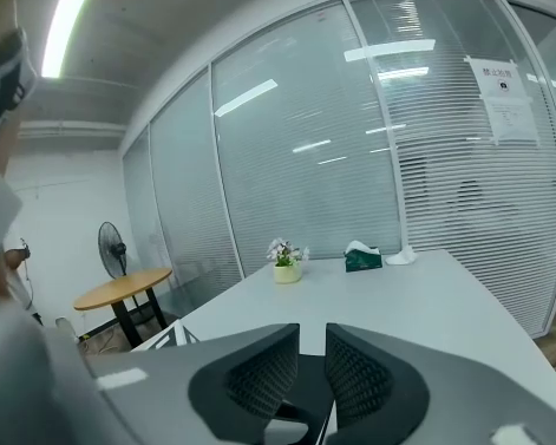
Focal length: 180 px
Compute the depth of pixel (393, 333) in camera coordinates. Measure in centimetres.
The camera is 28.2 cm from pixel (393, 333).
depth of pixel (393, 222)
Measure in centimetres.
Looks like 73.4 cm.
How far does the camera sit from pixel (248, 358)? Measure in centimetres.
Depth: 6.5 cm.
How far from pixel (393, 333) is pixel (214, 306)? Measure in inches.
Around 24.8 in.
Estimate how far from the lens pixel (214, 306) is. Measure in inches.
Roughly 25.9 in from the viewpoint.
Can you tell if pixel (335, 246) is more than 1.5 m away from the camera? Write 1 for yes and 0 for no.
0
